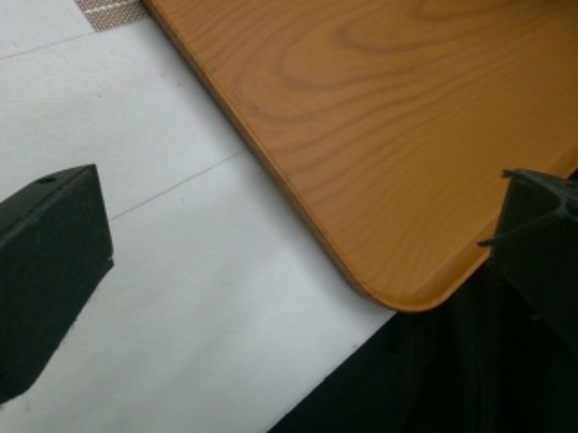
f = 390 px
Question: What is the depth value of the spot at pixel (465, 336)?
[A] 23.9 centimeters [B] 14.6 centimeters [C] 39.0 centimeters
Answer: A

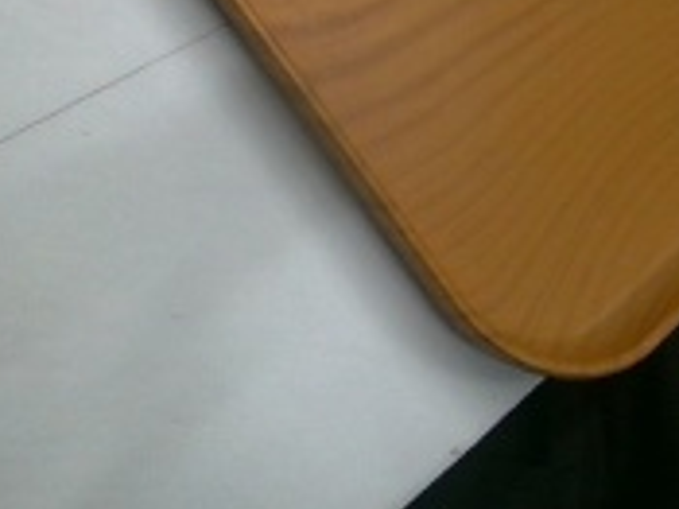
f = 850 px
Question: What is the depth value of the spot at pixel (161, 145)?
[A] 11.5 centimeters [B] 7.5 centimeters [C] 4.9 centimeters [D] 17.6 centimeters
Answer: D

